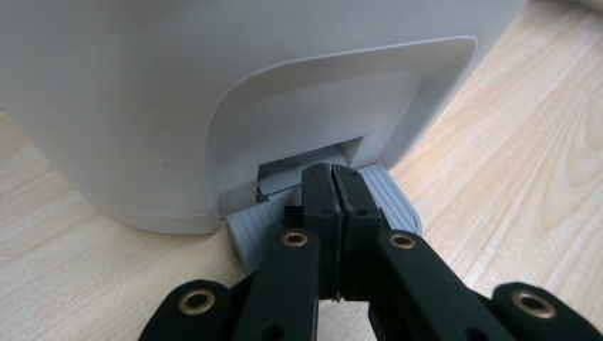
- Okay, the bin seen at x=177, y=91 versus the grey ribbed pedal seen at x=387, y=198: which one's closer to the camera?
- The bin is closer to the camera.
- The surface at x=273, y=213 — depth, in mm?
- 95mm.
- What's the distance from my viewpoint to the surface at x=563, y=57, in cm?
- Roughly 24.6cm.
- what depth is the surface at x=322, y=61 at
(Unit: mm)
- Close to 61mm.
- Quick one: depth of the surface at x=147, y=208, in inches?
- About 3.5in.
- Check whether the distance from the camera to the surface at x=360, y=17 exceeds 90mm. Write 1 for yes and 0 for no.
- 0
